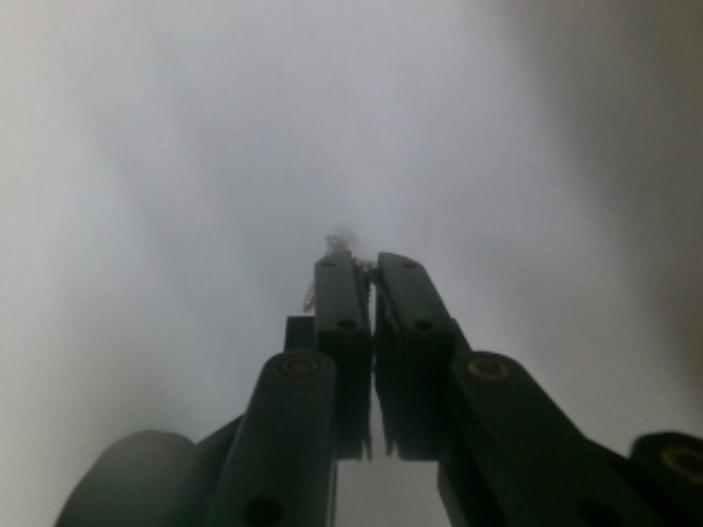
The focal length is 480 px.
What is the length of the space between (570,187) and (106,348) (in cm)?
15.1

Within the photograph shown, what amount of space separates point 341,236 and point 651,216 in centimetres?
8.7

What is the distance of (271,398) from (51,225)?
0.126m

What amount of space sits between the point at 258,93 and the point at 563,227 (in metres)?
0.098

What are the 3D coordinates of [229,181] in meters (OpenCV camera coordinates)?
(-0.038, -0.025, 0.145)

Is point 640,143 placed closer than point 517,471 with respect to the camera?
No

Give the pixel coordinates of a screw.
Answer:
(363,264)

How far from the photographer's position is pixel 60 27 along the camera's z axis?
0.472ft

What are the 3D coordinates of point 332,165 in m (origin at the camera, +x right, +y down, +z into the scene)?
(-0.006, -0.029, 0.143)

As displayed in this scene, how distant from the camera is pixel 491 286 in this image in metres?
0.143

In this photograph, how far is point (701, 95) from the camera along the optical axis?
0.135 meters

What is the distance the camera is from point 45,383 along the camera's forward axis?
154mm

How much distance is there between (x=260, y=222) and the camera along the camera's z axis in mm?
146

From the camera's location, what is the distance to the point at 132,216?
148mm

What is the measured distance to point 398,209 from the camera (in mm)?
143

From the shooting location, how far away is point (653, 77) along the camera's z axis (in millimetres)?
135
